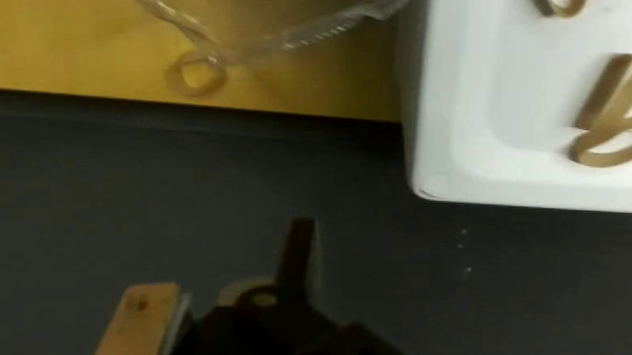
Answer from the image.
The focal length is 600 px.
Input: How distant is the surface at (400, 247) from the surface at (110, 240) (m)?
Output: 0.240 m
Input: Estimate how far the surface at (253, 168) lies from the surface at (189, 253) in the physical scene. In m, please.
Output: 0.097 m
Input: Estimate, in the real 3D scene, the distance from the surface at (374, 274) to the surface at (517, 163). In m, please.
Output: 0.163 m
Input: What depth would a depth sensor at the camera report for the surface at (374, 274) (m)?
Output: 0.478 m
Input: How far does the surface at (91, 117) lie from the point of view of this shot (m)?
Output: 0.588 m
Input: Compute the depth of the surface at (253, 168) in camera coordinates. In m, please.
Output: 0.554 m
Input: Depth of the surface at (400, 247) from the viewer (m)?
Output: 0.491 m
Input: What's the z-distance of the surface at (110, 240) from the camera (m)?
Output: 0.517 m
